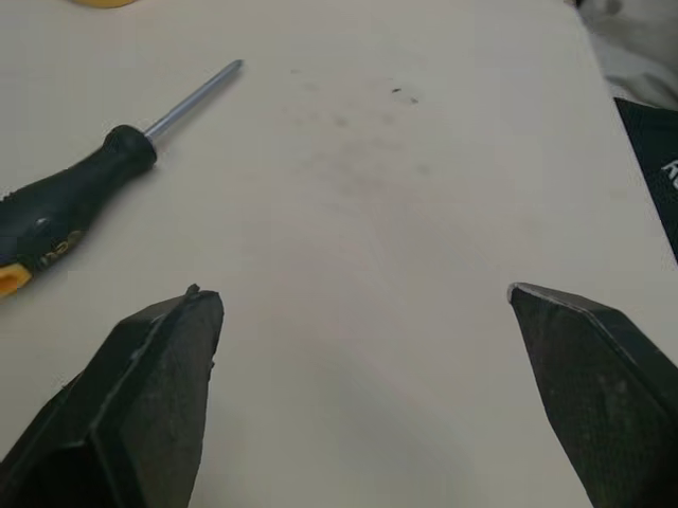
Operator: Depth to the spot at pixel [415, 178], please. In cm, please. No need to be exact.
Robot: It's about 20cm away.
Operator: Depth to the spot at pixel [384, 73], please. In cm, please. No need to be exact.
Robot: It's about 23cm away.
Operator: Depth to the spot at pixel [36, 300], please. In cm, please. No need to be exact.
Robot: It's about 15cm away.
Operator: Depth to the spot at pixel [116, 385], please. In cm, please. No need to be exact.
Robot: It's about 6cm away.
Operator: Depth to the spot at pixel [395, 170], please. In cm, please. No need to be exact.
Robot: It's about 20cm away.
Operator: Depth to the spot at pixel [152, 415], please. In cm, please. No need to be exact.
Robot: It's about 6cm away.
